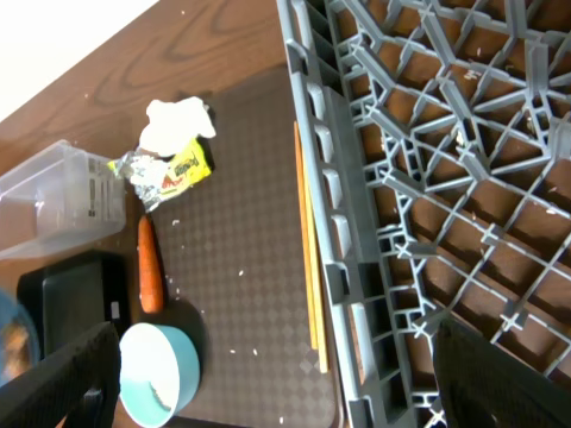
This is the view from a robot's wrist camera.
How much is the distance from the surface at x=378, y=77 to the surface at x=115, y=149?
45.2 cm.
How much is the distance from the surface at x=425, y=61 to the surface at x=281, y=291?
26.8 cm.
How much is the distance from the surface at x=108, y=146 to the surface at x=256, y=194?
33.1 cm.
